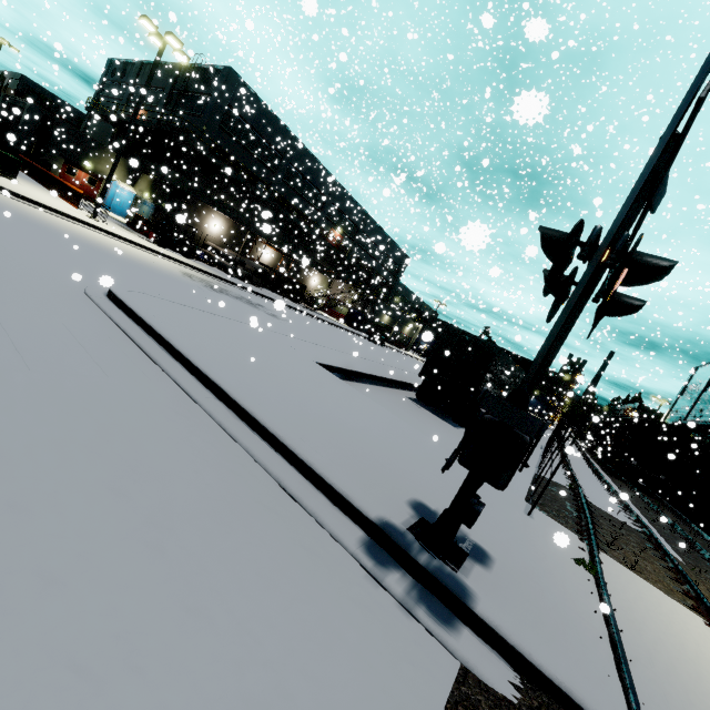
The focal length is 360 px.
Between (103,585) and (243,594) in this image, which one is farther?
(243,594)

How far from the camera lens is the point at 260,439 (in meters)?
4.99

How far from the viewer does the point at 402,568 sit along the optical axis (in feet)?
12.6

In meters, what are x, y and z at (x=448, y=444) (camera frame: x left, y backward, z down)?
(-3.08, -11.68, 2.94)

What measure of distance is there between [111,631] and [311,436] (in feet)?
11.7

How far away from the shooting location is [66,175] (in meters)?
30.4

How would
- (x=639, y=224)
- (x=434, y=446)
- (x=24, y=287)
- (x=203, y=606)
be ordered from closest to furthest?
(x=203, y=606) → (x=639, y=224) → (x=24, y=287) → (x=434, y=446)

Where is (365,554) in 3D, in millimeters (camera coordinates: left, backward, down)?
(-111, -3754, 2106)

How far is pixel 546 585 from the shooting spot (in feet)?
15.2

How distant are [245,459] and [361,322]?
41528 mm

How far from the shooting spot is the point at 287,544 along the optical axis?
3.43 meters

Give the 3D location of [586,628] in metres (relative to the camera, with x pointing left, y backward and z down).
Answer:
(-2.67, -4.10, 3.16)

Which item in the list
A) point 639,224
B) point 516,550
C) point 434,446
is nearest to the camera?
point 639,224

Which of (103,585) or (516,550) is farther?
(516,550)

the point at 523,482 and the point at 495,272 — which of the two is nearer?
the point at 495,272

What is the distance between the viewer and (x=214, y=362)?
6.63 metres

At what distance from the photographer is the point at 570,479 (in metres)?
13.9

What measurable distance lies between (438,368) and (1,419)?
1456 centimetres

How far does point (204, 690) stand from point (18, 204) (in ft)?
61.8

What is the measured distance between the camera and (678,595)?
23.3ft

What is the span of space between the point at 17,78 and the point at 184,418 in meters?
82.3

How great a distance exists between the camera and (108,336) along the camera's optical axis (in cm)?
605

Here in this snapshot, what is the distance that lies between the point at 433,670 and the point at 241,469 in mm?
2689
